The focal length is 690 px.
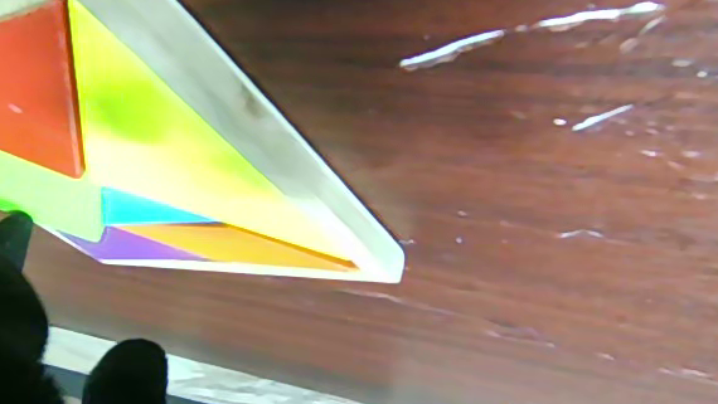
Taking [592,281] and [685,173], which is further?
[592,281]

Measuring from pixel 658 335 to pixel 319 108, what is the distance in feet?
0.53

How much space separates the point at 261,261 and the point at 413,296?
6.4 cm

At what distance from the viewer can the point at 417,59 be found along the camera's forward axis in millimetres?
159

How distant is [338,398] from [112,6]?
1.301ft

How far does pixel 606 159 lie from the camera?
0.18 m

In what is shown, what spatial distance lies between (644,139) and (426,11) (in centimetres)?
5.9

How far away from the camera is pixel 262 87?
17.6 centimetres

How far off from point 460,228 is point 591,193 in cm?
4.2

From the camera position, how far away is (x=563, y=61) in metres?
0.15

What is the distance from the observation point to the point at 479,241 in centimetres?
22.9

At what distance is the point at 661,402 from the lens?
33.1 centimetres

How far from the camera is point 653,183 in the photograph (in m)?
0.18

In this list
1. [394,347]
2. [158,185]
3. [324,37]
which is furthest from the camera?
[394,347]

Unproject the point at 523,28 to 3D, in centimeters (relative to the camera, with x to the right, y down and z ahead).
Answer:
(3.0, -3.2, 14.6)

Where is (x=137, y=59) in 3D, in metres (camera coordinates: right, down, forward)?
(-0.051, -0.033, 0.157)

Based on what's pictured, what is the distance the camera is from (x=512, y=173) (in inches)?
7.55

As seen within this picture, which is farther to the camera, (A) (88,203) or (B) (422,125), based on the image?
(A) (88,203)

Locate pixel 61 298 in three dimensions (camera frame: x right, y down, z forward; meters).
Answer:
(-0.201, 0.064, 0.438)

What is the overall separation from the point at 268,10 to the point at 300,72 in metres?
0.02

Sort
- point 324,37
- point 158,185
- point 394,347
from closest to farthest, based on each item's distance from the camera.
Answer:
point 324,37 < point 158,185 < point 394,347

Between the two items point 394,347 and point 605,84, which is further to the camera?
point 394,347

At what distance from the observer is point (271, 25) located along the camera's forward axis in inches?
6.16
